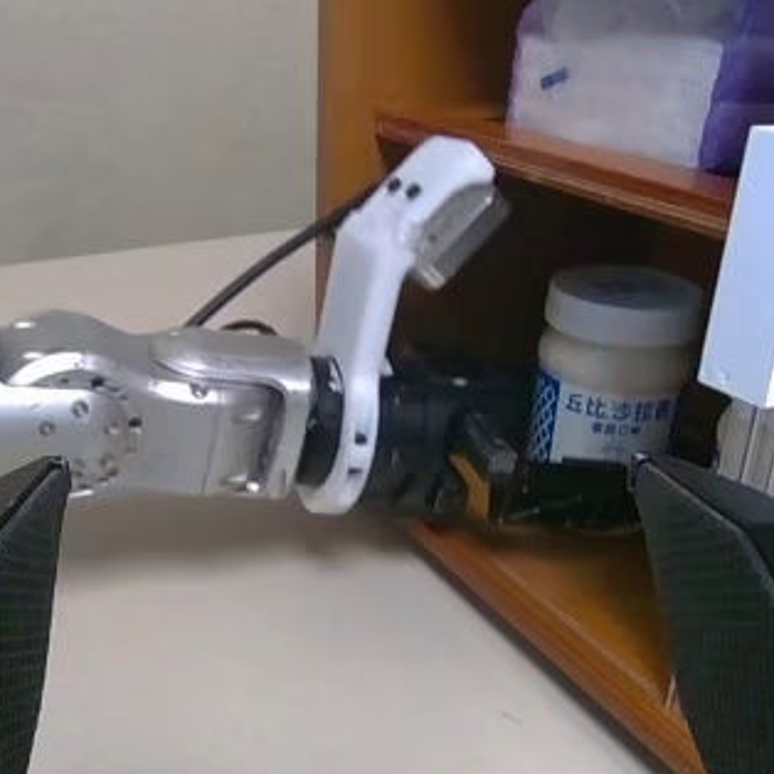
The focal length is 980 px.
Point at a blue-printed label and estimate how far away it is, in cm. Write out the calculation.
Pixel: (578, 422)
Edge pixels: (534, 414), (667, 436)
Span in pixels = sqrt((667 - 534)^2 + (436 - 414)^2) = 135 px
Real span ≈ 4.2 cm
Depth = focal length * real span / span in pixels = 980 * 4.2 / 135 = 30.5 cm
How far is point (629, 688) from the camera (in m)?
0.27
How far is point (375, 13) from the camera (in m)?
0.32
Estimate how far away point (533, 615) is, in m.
0.30
